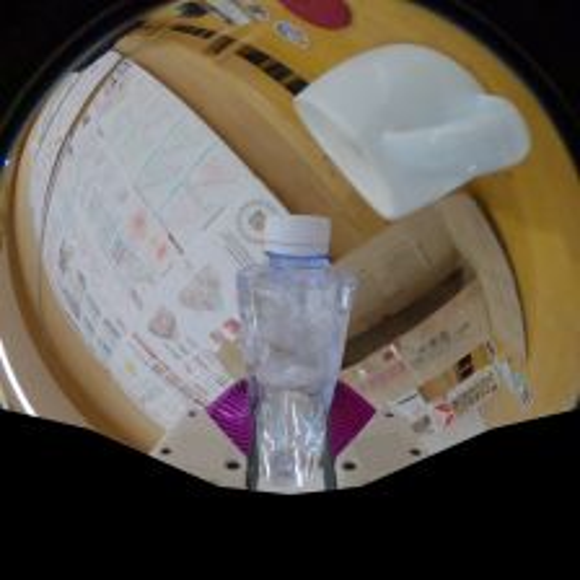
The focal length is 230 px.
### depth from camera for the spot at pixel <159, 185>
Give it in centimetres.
41.1

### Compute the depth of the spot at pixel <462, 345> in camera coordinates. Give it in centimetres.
24.1

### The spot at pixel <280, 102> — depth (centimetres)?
30.7

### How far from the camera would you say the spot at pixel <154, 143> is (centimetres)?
36.7

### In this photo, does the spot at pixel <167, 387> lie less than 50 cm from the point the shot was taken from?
No

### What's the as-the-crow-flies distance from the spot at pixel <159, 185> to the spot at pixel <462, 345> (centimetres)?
64.8

